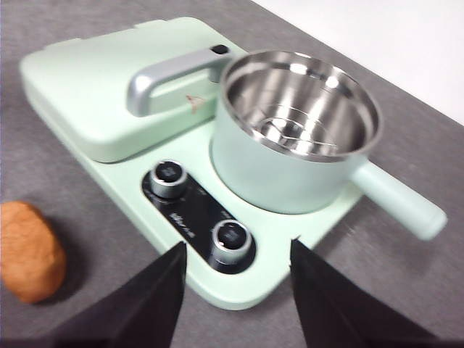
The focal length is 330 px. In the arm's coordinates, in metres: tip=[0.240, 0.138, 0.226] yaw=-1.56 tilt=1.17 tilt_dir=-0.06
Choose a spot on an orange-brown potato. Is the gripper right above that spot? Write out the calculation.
Orange-brown potato: at (32, 270)
Spot straight below the gripper: below the picture
Error right in the picture ~ -0.139 m
Error up in the picture ~ 0.065 m
Picture right, in the arm's axes = (cos(yaw), sin(yaw)) = (cos(-1.56), sin(-1.56)) = (0.011, -1.000)
Picture up, in the arm's axes = (-sin(yaw), cos(yaw)) = (1.000, 0.011)
Move = error right * picture right + error up * picture up = -0.139 * (0.011, -1.000) + 0.065 * (1.000, 0.011) = (0.063, 0.140) m
Goal = tip + move = (0.240, 0.138) + (0.063, 0.140) = (0.303, 0.278) m
Length of the move = sqrt(0.063**2 + 0.140**2) = 0.154 m
Lined up (within 0.02 m)? 0.154 >= 0.02, so no
